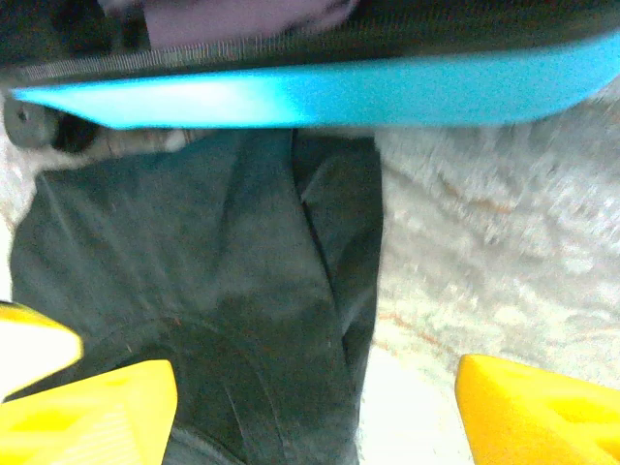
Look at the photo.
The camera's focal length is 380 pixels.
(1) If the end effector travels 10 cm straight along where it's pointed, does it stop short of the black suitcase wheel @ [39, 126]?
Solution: Yep.
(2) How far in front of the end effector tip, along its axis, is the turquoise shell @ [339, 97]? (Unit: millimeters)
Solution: Approx. 95 mm.
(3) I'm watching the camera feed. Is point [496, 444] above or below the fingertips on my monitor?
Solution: Below.
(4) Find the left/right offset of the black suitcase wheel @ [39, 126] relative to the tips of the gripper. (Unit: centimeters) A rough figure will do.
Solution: Left by 21 cm.
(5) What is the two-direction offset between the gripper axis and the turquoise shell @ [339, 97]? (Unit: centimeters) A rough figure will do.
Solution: Right by 1 cm and up by 6 cm.
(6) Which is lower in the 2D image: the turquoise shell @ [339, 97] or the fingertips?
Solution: The fingertips.
